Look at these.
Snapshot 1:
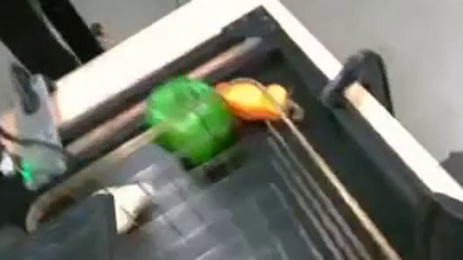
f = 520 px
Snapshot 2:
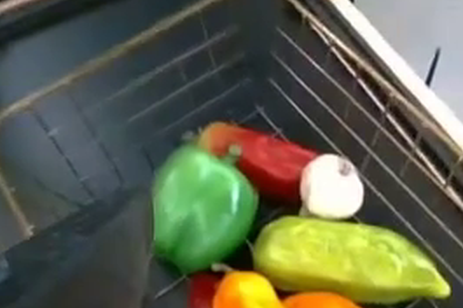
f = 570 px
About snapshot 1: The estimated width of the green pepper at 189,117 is 80 millimetres.
